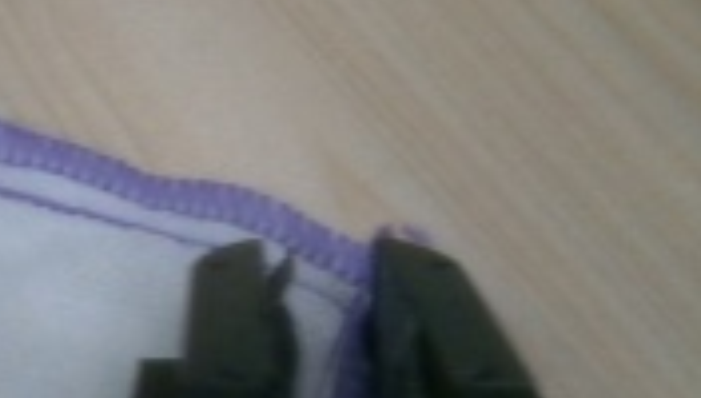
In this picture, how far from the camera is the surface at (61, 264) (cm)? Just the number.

9.3

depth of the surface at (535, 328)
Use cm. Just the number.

12.0

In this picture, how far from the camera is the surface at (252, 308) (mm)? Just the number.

84

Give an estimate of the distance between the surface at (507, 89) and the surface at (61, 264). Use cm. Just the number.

7.3

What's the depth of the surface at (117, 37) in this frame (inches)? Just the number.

5.1

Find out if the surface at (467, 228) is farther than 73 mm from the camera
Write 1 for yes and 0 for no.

1

